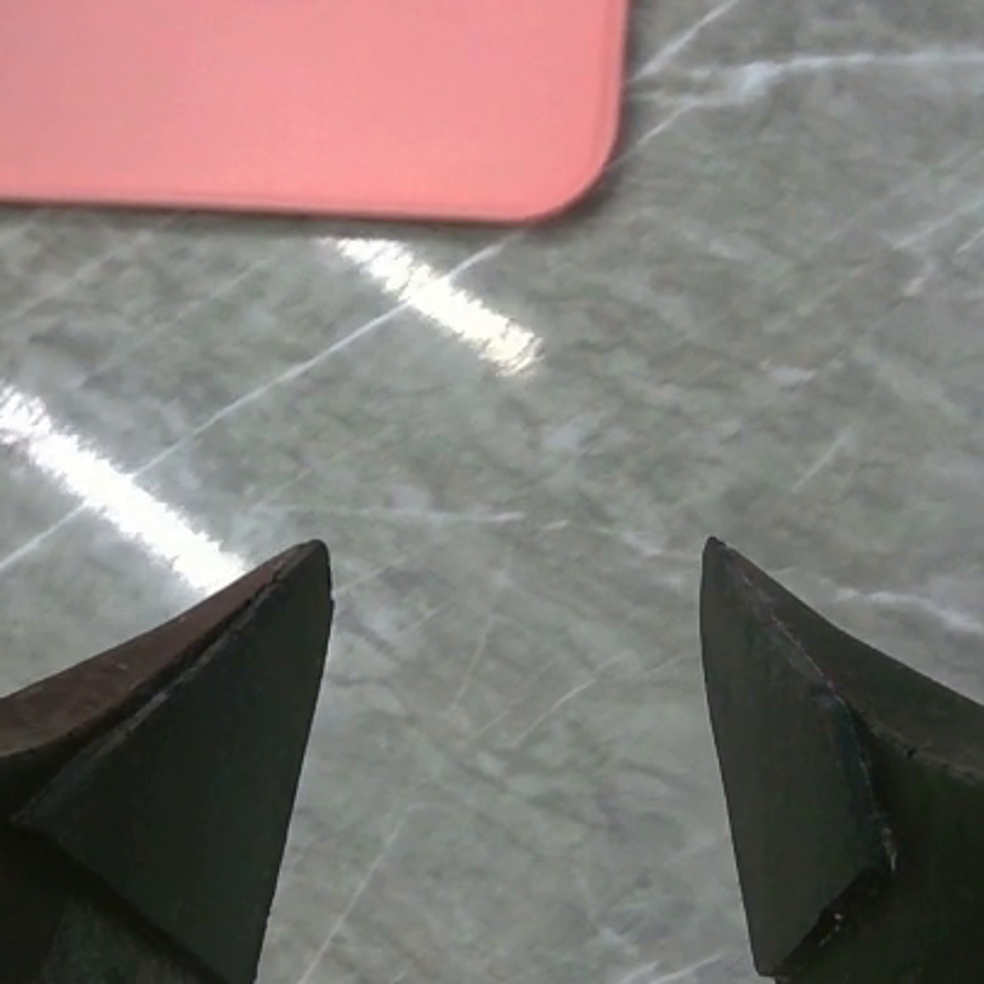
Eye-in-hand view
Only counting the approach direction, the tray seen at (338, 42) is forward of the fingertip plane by 24.8 centimeters.
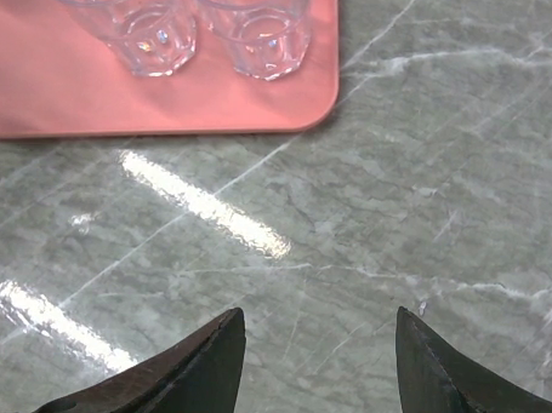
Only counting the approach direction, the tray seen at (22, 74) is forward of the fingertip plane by 26.5 centimeters.
